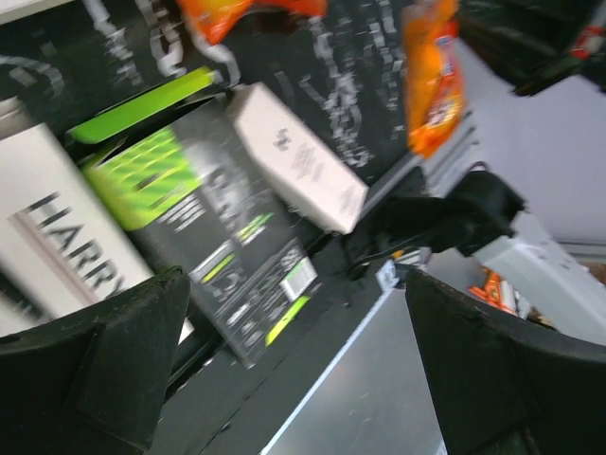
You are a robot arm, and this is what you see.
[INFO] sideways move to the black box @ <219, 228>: left by 59 mm
